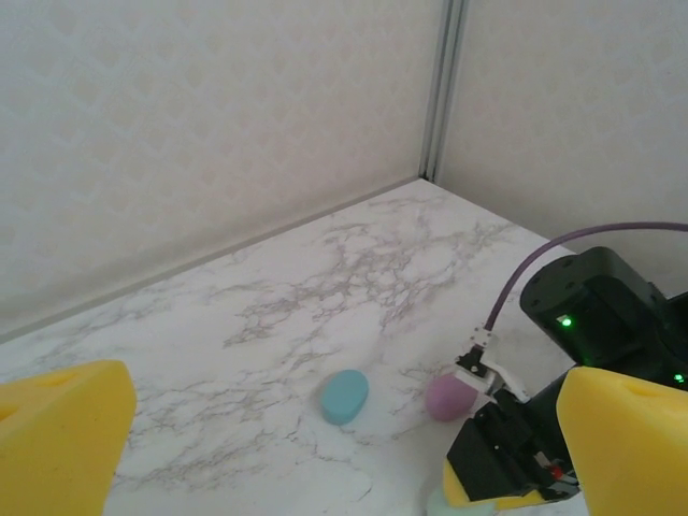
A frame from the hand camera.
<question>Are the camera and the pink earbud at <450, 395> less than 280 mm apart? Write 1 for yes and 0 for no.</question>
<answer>0</answer>
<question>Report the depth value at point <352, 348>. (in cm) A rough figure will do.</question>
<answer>52 cm.</answer>
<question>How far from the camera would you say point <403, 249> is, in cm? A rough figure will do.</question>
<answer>70 cm.</answer>
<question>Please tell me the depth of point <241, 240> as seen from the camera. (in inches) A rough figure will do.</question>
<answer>28 in.</answer>
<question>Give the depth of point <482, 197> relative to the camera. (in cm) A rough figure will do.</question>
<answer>89 cm.</answer>
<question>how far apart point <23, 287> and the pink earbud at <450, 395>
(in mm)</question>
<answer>528 mm.</answer>
